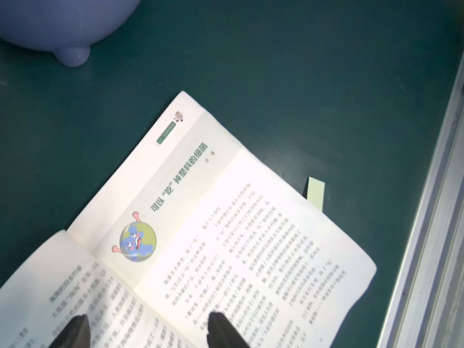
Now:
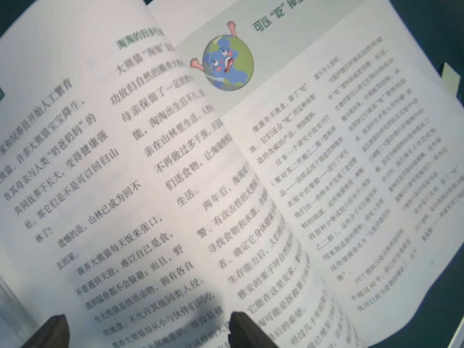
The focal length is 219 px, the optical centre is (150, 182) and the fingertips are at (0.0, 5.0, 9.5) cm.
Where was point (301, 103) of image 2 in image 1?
[195, 252]
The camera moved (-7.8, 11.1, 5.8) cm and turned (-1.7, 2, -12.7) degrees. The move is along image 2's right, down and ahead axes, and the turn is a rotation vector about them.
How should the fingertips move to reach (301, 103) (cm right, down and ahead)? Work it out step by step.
In image 1: (195, 252)
Lens distortion: small
Without the rotation = (195, 252) rotated by (1.7, -2, 12.7) degrees = (171, 252)
Shift in y = 252 - 103 = 149 px
Pixels from centre = 252 - 182 = 70 px
Depth = (focal length * move down - pixels from centre * move ahead) / shift = (219 * 11.1 - 70 * 5.8) / 149 = (2430.9 - 406) / 149 = 2024.9 / 149 = 13.6 cm
Right of the camera: about 9.4 cm
Down from the camera: about -4.7 cm
Offset = (right, down, depth) - fingertips = (9.4, -4.7, 13.6) - (0.0, 5.0, 9.5) = (9.4, -9.7, 4.1) cm
Would the fingertips close on that exact spot? no
